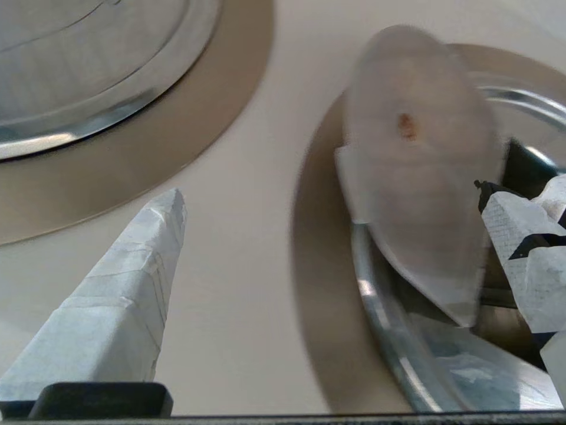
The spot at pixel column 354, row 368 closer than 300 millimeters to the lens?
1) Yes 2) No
1)
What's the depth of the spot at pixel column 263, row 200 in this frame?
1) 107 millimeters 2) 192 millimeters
2)
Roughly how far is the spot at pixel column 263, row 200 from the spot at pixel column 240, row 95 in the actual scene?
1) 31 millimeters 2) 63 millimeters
2)
